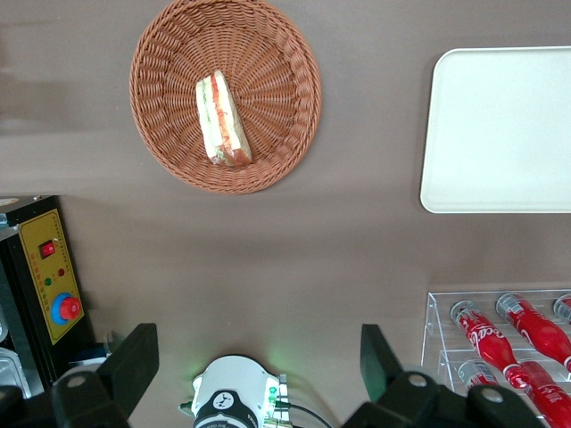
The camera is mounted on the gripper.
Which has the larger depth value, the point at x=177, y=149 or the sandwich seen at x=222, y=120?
The point at x=177, y=149
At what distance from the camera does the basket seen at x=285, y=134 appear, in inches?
22.5 in
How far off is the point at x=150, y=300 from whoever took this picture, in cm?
70.5 cm
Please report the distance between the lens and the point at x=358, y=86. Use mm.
555 mm
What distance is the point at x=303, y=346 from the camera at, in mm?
724 mm
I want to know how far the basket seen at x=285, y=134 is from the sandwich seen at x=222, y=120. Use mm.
119 mm
